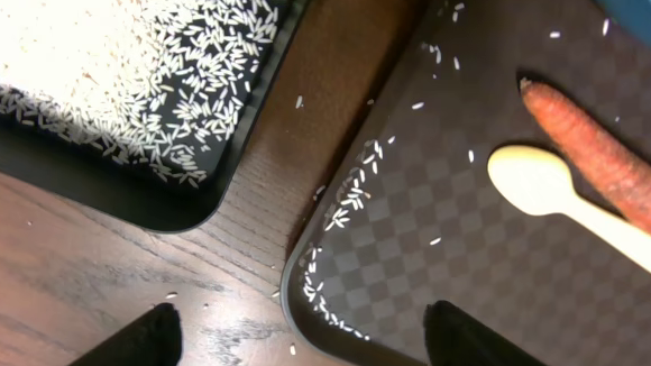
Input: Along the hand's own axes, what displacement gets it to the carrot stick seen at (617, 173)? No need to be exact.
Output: 16 cm right, 0 cm up, 10 cm forward
